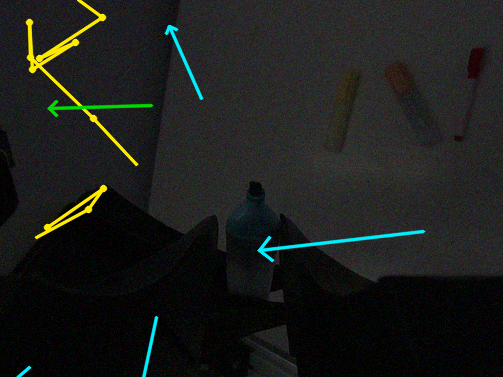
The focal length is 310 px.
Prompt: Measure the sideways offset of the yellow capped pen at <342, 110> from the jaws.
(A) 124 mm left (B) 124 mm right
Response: B

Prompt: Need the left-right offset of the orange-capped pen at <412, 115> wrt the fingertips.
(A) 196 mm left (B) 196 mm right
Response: B

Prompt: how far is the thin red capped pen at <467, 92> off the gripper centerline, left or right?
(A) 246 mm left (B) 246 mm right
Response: B

